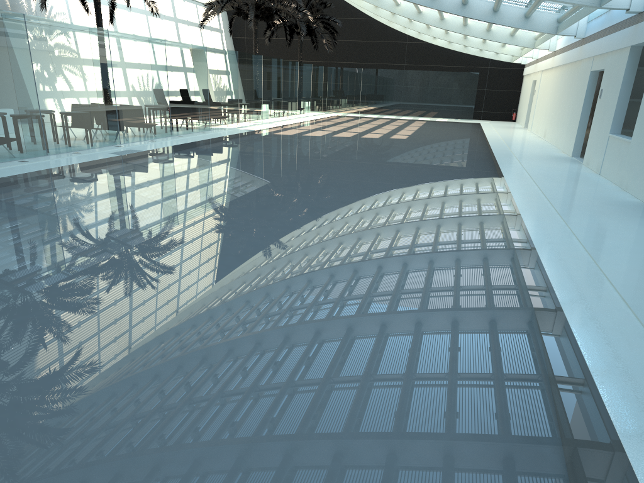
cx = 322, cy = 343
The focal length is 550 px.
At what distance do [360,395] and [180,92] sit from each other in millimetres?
16601

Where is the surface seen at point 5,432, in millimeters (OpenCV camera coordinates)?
(-1613, 453, 2799)

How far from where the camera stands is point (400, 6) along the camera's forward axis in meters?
22.4

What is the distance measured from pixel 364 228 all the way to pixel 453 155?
9.97 meters

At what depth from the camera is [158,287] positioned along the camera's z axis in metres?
4.81

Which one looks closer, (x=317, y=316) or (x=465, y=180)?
(x=317, y=316)

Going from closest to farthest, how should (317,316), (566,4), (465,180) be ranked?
(317,316) < (465,180) < (566,4)

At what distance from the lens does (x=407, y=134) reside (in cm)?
2217

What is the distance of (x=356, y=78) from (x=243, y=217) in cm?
3080

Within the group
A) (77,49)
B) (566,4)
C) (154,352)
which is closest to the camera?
(154,352)

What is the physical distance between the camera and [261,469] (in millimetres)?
2611

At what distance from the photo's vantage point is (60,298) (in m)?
4.49

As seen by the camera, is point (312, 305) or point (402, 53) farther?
point (402, 53)

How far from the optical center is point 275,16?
32298 mm

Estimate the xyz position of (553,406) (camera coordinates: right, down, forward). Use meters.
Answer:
(1.37, 0.37, 3.25)

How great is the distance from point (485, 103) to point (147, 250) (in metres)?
34.0

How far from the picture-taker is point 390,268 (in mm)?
5607

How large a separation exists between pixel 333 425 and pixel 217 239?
395cm

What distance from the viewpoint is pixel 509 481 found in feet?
8.55

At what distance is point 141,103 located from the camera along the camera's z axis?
15048 millimetres

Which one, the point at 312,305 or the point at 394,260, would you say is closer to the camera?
the point at 312,305

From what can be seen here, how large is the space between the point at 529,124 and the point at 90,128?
861 inches

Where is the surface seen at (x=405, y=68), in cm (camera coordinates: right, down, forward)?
(526, -1732, 3458)
